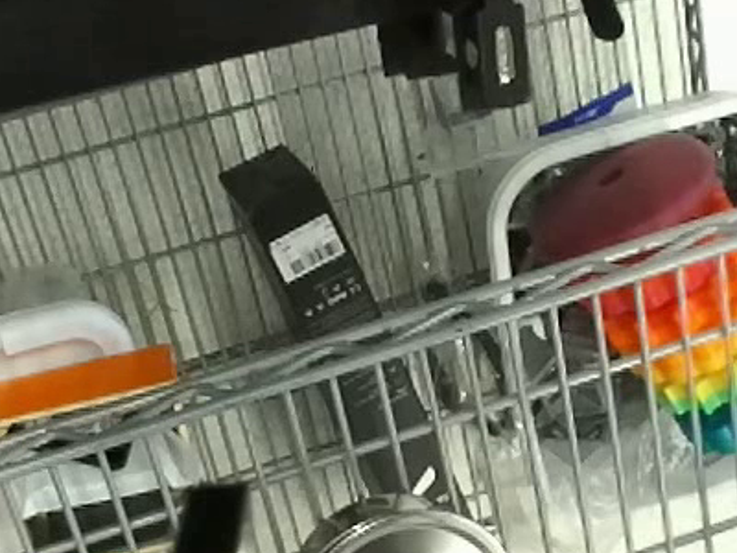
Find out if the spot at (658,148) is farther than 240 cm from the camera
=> no
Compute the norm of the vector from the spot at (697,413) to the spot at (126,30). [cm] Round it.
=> around 65 cm
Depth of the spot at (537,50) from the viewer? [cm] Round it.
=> around 122 cm
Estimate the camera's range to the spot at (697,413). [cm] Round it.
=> around 100 cm
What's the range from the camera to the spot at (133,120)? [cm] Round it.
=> around 116 cm
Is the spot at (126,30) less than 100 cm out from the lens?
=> yes
